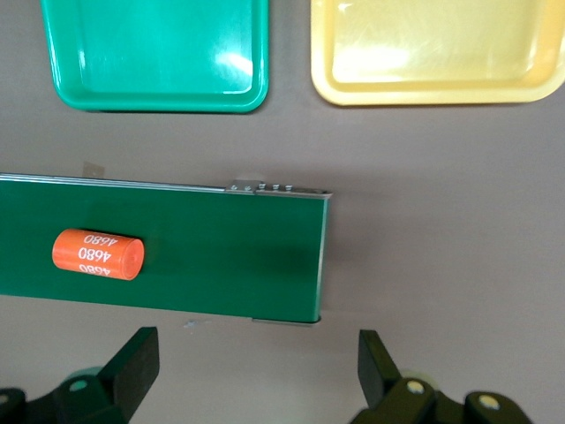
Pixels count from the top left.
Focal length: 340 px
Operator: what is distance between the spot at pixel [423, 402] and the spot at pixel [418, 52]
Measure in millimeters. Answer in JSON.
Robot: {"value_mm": 379}
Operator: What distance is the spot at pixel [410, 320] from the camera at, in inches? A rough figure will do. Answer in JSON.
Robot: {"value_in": 18}
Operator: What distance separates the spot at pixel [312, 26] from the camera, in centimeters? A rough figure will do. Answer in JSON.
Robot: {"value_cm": 36}
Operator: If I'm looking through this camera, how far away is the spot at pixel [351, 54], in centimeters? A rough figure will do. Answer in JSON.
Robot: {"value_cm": 38}
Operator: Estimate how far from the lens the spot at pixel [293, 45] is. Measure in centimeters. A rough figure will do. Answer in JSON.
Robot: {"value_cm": 39}
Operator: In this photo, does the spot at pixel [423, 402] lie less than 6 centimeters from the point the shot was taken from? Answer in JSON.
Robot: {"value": false}
